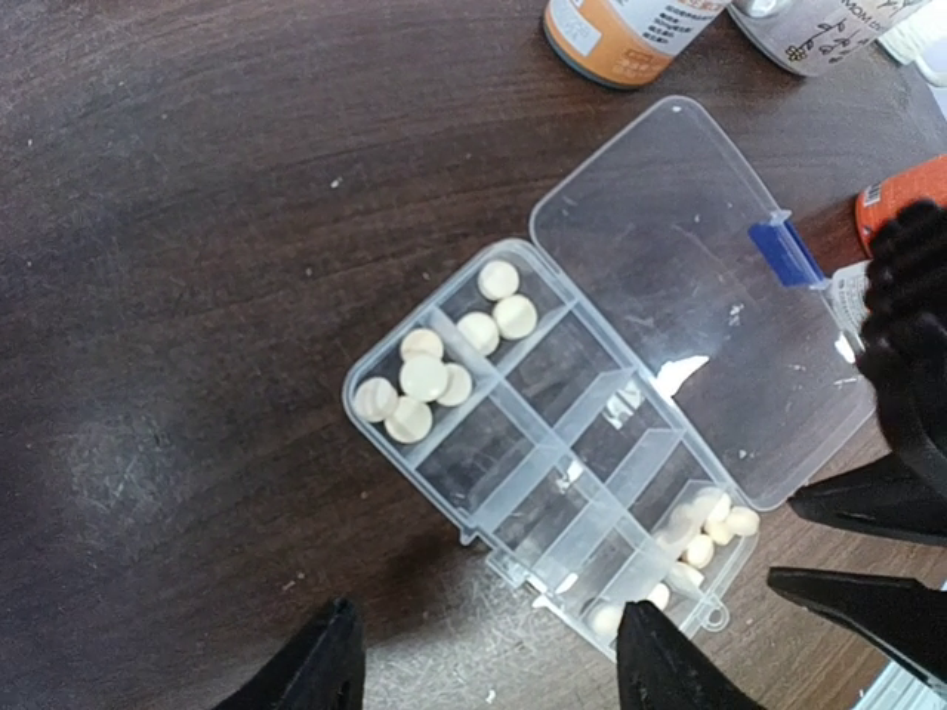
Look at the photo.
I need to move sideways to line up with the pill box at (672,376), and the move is 6.1 centimetres right.
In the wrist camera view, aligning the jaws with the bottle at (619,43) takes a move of 4.3 centimetres right and 13.0 centimetres up.
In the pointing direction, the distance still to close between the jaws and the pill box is 8.3 centimetres.
